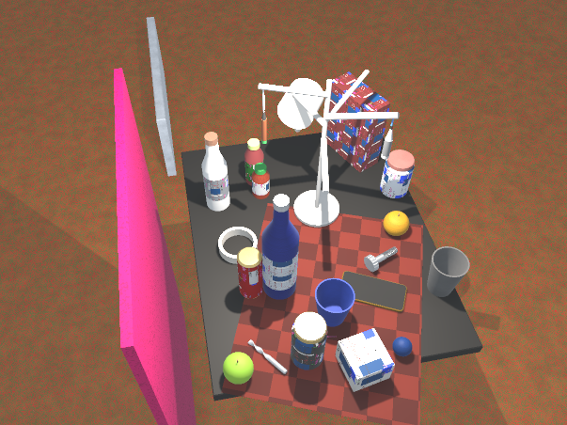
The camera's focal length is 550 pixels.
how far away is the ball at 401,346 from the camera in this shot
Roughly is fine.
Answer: That's 1.1 m.
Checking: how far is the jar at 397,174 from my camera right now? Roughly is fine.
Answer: Maybe 1.4 m.
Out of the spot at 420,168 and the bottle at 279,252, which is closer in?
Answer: The bottle at 279,252 is in front.
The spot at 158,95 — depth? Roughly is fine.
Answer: Approximately 2.5 m.
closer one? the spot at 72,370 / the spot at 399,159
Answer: The spot at 399,159, by the look of it.
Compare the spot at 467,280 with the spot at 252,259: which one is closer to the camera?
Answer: The closer one is the spot at 252,259.
